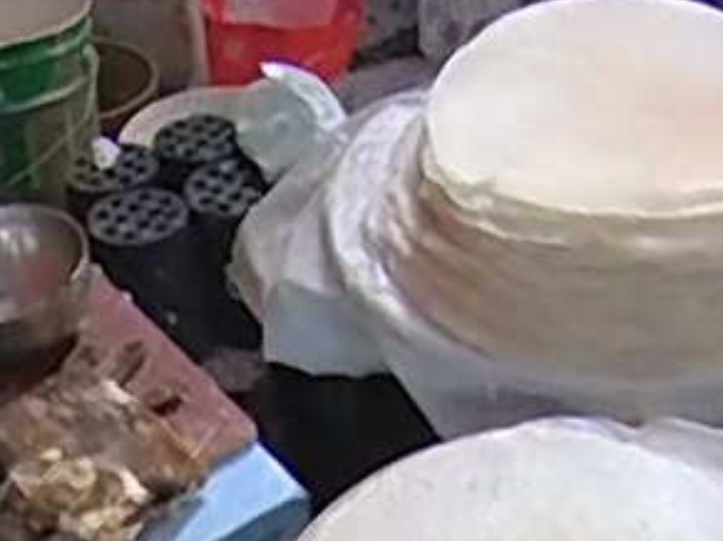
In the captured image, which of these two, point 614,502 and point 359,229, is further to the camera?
point 359,229

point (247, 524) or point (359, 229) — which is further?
point (359, 229)

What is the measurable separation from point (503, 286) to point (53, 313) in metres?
0.341

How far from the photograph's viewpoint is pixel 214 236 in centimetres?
139.3

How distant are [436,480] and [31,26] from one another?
1486mm

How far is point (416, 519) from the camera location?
2.859 ft

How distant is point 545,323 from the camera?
103.6 cm

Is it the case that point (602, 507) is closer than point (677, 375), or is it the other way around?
point (602, 507)

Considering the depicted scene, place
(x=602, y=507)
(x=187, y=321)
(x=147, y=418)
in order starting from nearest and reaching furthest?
(x=602, y=507), (x=147, y=418), (x=187, y=321)

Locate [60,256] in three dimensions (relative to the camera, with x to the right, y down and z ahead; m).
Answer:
(-0.240, -0.011, 1.102)

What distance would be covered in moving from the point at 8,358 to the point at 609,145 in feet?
1.676

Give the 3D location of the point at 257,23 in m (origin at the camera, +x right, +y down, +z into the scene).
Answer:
(-0.204, -0.485, 2.712)

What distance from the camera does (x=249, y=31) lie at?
275.7cm

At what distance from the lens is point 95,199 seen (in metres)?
1.466

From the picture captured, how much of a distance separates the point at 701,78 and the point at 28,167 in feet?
3.697

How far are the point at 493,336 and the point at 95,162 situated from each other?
2.030ft

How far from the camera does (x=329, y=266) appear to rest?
1.182 meters

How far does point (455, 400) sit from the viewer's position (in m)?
1.063

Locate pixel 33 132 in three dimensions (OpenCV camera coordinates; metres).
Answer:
(-0.485, -0.204, 2.030)

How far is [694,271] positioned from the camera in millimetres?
976

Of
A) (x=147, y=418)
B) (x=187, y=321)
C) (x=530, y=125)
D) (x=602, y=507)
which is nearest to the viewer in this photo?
(x=602, y=507)

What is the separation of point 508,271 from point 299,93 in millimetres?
493

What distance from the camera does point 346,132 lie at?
1402mm
